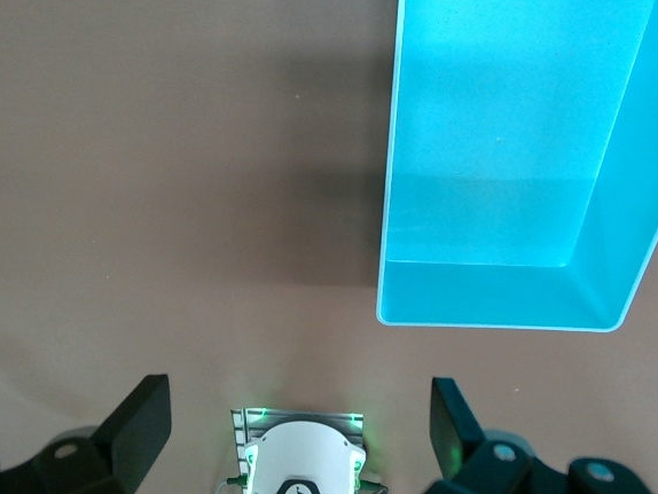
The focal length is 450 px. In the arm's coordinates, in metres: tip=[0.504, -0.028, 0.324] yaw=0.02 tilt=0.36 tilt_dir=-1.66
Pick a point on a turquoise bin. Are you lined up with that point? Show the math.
Turquoise bin: pixel (543, 119)
Spot straight below the gripper: (332, 140)
Gap right in the image ≈ 0.209 m
Gap up in the image ≈ 0.022 m
Image right, in the arm's axes = (cos(yaw), sin(yaw)) = (cos(0.02), sin(0.02)) = (1.000, 0.020)
Image up, in the arm's axes = (-sin(yaw), cos(yaw)) = (-0.020, 1.000)
Move = gap right × image right + gap up × image up = 0.209 × (1.000, 0.020) + 0.022 × (-0.020, 1.000) = (0.209, 0.026) m
Goal = tip + move = (0.504, -0.028) + (0.209, 0.026) = (0.713, -0.002) m
Length of the move = √(0.209² + 0.026²) = 0.211 m
Lined up (within 0.02 m)? 0.211 ≥ 0.02, so no
